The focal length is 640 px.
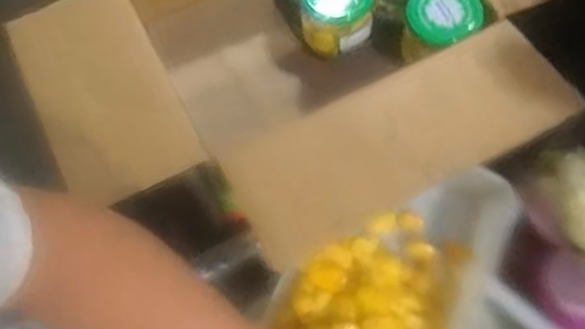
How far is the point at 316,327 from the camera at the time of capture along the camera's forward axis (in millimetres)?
619

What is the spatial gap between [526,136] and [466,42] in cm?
10.6

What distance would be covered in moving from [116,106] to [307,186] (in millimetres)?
198

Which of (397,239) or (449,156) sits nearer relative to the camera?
(449,156)

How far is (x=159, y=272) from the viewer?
390 mm

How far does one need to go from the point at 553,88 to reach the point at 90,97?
41.5cm

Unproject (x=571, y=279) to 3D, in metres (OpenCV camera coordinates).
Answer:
(0.269, 0.109, 0.619)

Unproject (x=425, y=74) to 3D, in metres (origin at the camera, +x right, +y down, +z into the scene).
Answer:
(0.119, -0.081, 0.563)

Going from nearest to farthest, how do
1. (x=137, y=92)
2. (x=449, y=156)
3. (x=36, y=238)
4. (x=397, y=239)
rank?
(x=36, y=238) → (x=449, y=156) → (x=137, y=92) → (x=397, y=239)

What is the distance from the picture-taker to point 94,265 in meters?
0.384

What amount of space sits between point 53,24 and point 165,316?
350mm

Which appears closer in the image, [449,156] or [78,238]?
[78,238]

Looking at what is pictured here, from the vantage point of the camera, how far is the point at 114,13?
0.606 m

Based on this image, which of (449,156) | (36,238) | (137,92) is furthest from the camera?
(137,92)

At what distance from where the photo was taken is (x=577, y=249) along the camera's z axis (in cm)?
61.6

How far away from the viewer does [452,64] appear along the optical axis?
1.851 ft

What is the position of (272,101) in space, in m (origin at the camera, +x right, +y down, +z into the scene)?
(-0.019, -0.067, 0.670)

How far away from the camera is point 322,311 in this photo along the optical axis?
24.57 inches

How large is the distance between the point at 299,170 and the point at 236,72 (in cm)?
19.3

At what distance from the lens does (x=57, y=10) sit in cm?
61.3

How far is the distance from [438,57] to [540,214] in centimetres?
22.7

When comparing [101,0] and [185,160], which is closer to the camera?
[185,160]

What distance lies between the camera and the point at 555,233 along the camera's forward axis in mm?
669
